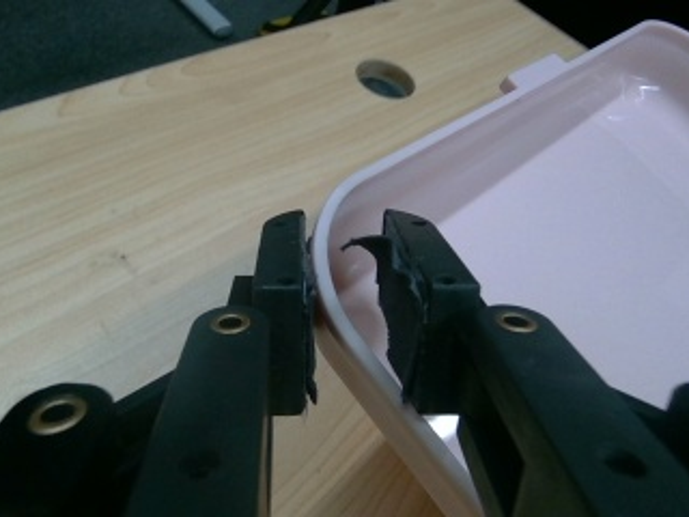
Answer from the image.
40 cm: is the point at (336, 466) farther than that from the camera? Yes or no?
No
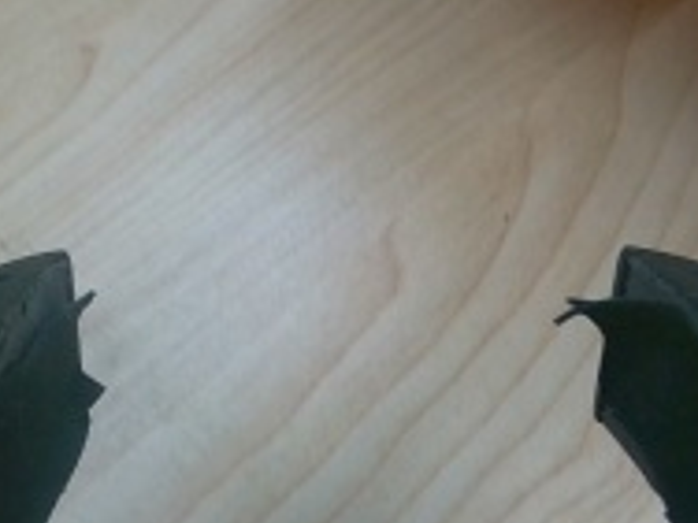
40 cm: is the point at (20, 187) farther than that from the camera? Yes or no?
No
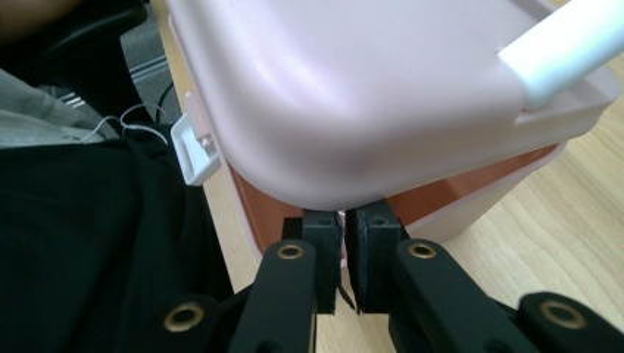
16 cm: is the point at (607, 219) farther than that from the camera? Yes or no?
Yes
